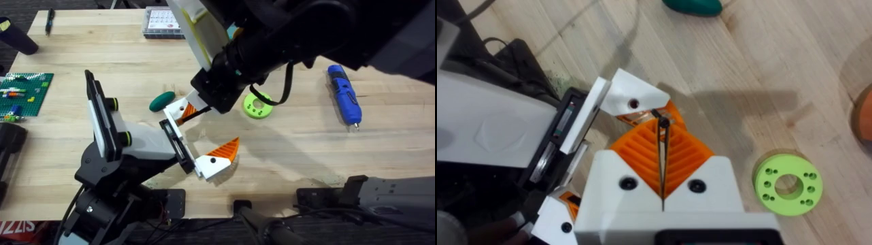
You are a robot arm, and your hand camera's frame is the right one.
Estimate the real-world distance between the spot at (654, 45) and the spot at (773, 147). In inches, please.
9.4 in
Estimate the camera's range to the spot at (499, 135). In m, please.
0.173 m
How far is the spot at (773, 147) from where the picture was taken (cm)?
36.7 cm
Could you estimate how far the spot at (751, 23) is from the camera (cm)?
35.9 cm
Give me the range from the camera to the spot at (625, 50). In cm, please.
39.4 cm
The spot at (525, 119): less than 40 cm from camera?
yes
